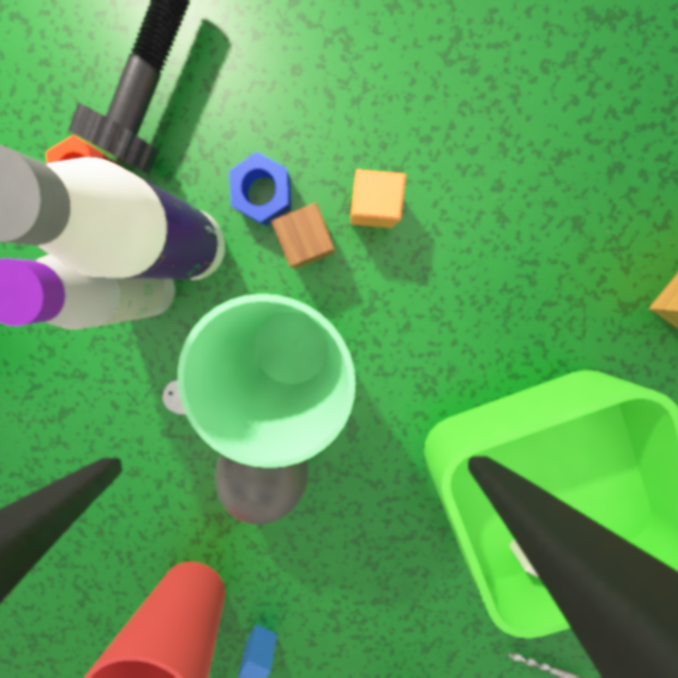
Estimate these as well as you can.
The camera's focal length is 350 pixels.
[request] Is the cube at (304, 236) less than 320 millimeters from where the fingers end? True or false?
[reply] True.
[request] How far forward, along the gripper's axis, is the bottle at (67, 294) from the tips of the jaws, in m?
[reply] Around 0.078 meters to go.
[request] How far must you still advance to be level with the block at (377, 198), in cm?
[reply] 13.8 centimeters or so.
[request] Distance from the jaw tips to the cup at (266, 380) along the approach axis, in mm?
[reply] That'd be 159 millimeters.
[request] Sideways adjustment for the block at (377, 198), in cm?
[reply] Approximately 4.1 centimeters to the right.
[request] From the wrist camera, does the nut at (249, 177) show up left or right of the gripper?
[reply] Pretty sure it's left.
